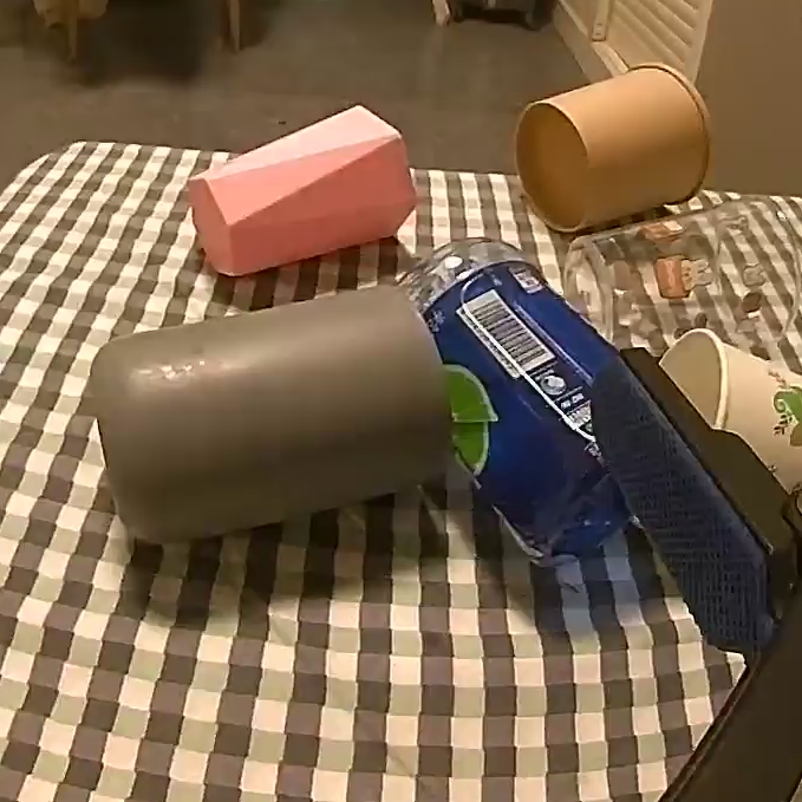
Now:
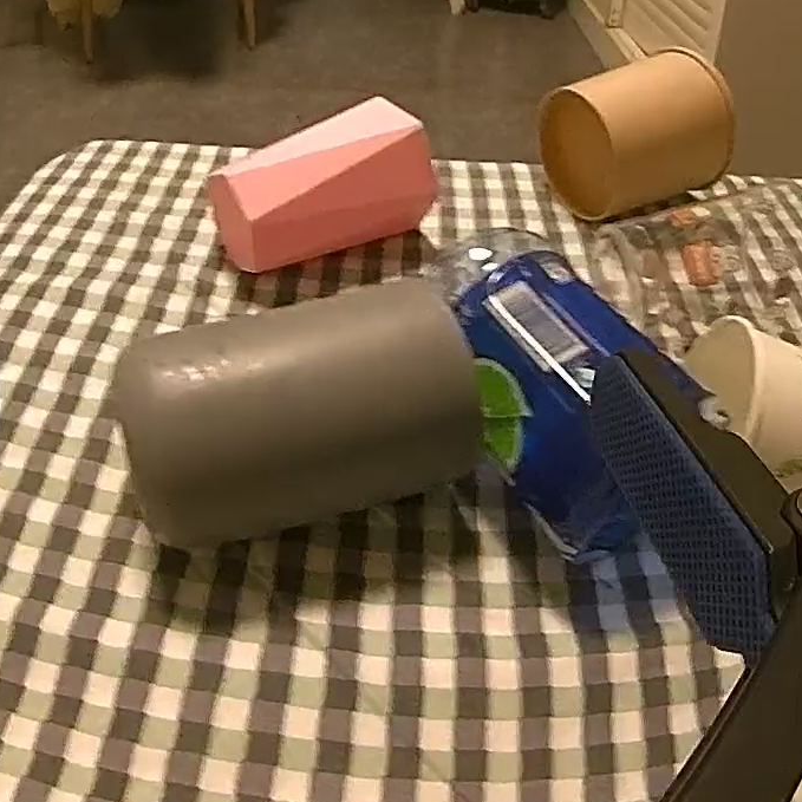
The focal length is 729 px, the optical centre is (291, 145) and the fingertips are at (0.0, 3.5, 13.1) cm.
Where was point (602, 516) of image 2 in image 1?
[566, 520]
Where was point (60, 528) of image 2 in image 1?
[38, 522]
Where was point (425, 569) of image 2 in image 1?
[394, 569]
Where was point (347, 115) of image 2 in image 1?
[328, 122]
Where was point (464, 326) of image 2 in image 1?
[435, 333]
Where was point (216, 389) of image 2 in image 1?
[192, 389]
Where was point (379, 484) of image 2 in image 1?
[350, 485]
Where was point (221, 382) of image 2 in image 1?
[197, 382]
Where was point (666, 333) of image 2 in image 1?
[637, 344]
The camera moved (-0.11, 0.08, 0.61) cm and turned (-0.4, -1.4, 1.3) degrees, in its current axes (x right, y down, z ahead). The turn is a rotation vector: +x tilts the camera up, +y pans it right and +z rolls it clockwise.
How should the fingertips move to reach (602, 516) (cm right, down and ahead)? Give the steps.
In image 1: (566, 520)
Lens distortion: too large to triangulate
Depth by eye ≈ 17.4 cm
Right of the camera ≈ 8.9 cm
Down from the camera ≈ 10.5 cm
Offset = (right, down, depth) − fingertips = (8.9, 10.5, 17.4) − (0.0, 3.5, 13.1) = (8.9, 7.0, 4.3) cm
If I closed now, would that point be between the fingertips? no
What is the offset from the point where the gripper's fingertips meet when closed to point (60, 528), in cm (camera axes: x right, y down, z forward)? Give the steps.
In image 1: (38, 522)
Lens distortion: too large to triangulate
Depth by eye ≈ 21.0 cm
Right of the camera ≈ -7.7 cm
Down from the camera ≈ 12.8 cm
Offset = (right, down, depth) − fingertips = (-7.7, 12.8, 21.0) − (0.0, 3.5, 13.1) = (-7.7, 9.3, 7.9) cm
If I closed now, would that point be between the fingertips? no
